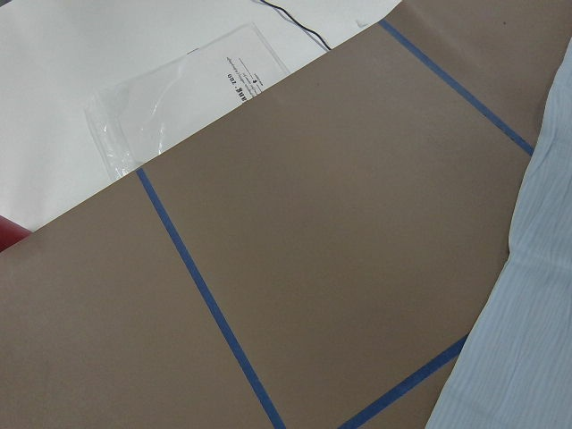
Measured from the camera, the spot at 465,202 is 46.9 cm away.
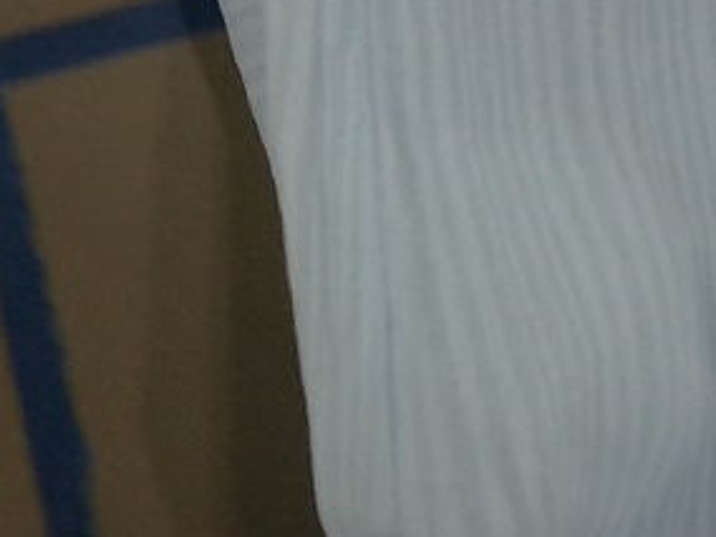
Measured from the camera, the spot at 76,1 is 21.9 cm away.
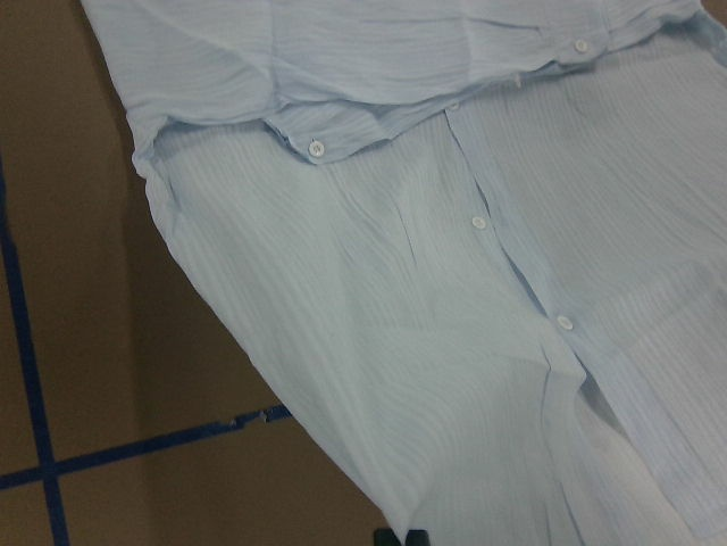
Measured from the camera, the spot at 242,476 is 39.4 cm away.
